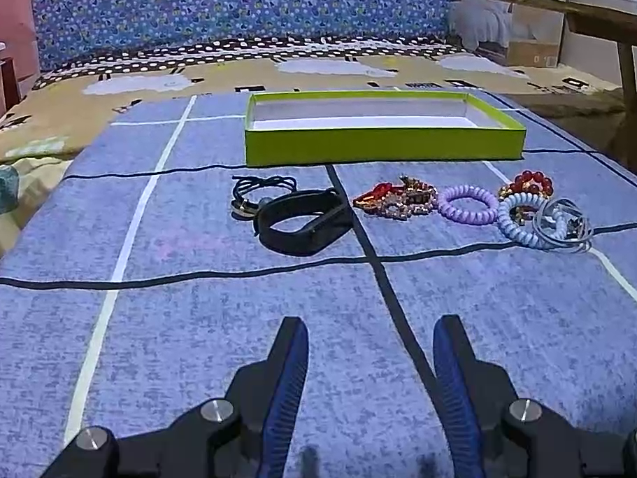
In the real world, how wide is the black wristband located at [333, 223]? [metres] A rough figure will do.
My estimate is 0.06 m.
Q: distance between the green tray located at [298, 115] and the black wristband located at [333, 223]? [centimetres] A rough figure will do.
It comes to 26 cm.
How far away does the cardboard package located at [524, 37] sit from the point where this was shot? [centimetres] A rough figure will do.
Close to 142 cm.
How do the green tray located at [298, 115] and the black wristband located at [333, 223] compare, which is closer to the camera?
The black wristband, I think.
